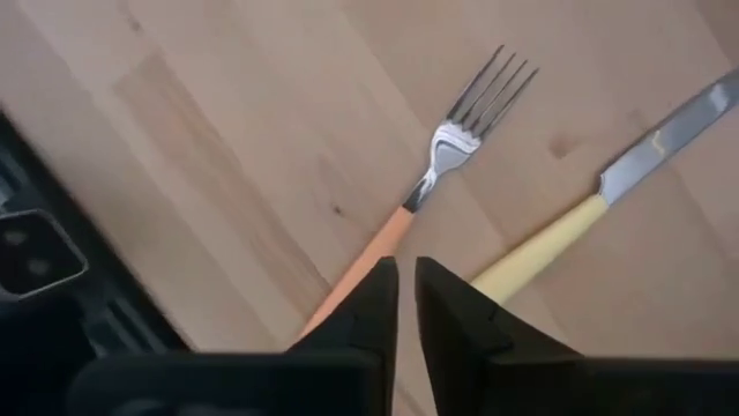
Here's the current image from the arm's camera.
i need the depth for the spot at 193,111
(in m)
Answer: About 0.199 meters.
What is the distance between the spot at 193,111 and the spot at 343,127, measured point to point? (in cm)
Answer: About 8.2 centimeters.
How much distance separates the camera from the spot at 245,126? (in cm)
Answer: About 19.7 centimeters.
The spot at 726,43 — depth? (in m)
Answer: About 0.174 meters.
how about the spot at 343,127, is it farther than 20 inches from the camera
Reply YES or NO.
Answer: NO.
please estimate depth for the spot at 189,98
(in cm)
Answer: About 19.8 centimeters.
